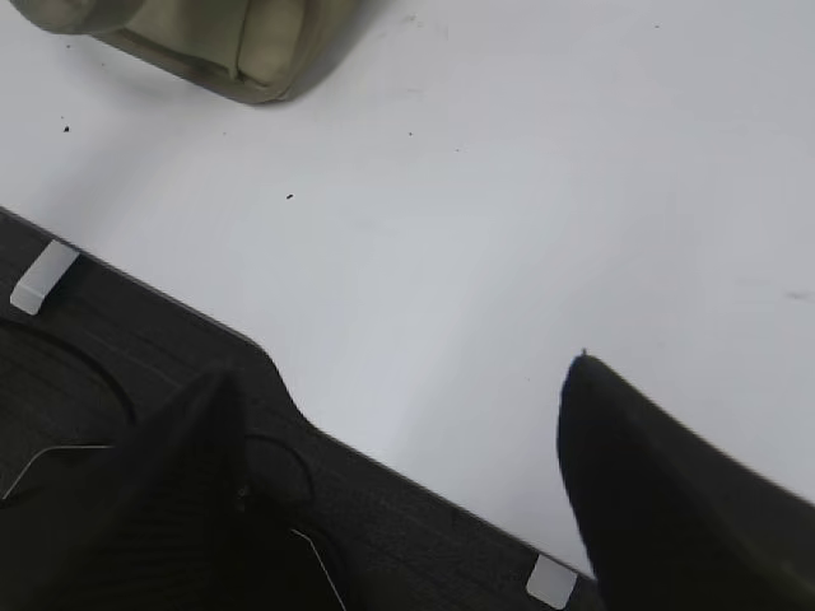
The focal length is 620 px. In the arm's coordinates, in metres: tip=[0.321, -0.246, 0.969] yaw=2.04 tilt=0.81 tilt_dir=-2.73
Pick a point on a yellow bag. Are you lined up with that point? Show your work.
Yellow bag: at (218, 43)
Where the gripper would land, going straight down: (363, 520)
Error right in the picture: about -0.087 m
Error up in the picture: about 0.229 m
Picture right, in the arm's axes = (cos(yaw), sin(yaw)) = (cos(2.04), sin(2.04)) = (-0.452, 0.892)
Picture up, in the arm's axes = (-sin(yaw), cos(yaw)) = (-0.892, -0.452)
Move = error right * picture right + error up * picture up = -0.087 * (-0.452, 0.892) + 0.229 * (-0.892, -0.452) = (-0.165, -0.181) m
Target = tip + move = (0.321, -0.246) + (-0.165, -0.181) = (0.156, -0.427) m
Distance to move = sqrt((-0.165)^2 + (-0.181)^2) = 0.245 m
Lined up (within 0.02 m)? 0.245 >= 0.02, so no
